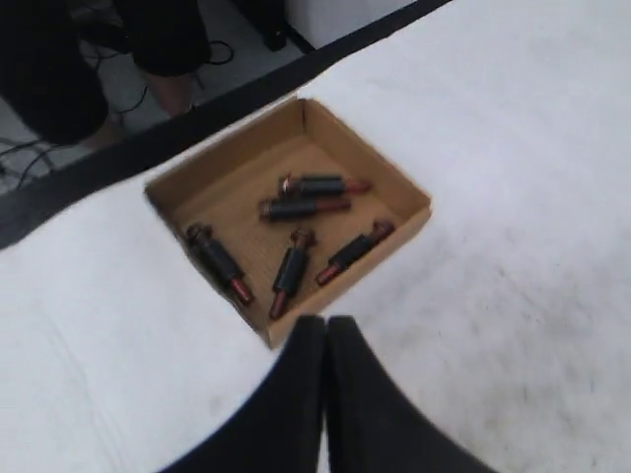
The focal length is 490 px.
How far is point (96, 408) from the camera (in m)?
0.314
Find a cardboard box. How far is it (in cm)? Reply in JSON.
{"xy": [238, 177], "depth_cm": 39.6}
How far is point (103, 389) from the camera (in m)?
0.320
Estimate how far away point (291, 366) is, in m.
0.091
